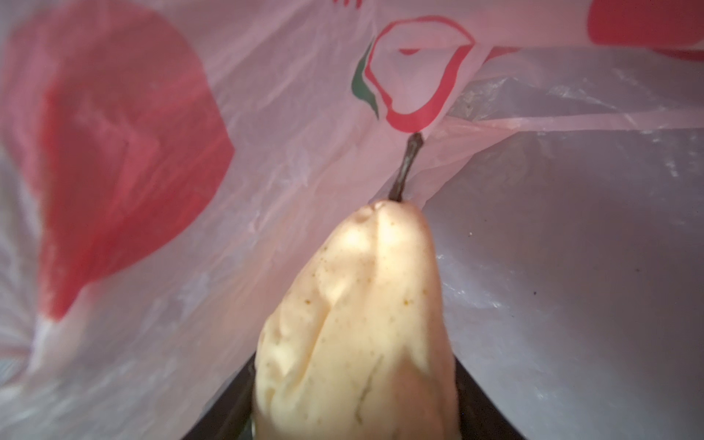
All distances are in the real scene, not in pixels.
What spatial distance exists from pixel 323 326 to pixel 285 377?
1.5 centimetres

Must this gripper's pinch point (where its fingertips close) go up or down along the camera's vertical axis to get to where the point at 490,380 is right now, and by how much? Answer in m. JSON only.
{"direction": "down", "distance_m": 0.092}

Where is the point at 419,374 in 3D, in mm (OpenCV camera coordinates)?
(18, 38, 62)

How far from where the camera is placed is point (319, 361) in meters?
0.063

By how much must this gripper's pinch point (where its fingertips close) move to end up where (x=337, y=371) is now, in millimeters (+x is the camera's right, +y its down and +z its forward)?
(-2, -14, -34)

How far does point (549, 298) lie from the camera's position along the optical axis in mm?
222

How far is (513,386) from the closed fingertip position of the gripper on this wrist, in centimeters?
21.3

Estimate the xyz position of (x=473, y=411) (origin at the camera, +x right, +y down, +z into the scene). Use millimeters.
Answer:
(30, 44, 59)

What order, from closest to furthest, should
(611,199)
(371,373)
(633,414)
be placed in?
(371,373) → (633,414) → (611,199)

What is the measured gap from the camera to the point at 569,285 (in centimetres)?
21.8

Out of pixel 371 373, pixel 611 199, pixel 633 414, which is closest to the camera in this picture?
pixel 371 373

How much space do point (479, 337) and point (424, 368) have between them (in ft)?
0.717

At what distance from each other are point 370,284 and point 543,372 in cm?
24.0

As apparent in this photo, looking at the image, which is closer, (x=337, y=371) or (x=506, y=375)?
(x=337, y=371)

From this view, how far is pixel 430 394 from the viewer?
61 mm

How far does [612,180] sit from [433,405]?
0.281 metres

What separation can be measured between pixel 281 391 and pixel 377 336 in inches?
1.08

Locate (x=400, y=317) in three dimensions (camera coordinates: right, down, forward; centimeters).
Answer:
(1.4, 2.6, 6.6)

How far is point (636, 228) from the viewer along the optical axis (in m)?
0.208

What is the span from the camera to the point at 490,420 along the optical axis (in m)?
0.057

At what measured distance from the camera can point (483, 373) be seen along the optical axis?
0.229m

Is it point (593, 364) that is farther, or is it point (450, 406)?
point (593, 364)

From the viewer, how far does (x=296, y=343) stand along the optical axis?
0.067 m

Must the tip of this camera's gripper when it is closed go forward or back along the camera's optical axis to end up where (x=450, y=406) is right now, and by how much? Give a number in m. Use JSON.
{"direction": "back", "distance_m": 0.032}

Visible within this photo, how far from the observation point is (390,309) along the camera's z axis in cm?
6.7

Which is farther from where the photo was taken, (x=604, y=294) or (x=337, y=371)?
(x=604, y=294)

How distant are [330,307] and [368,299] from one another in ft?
0.036
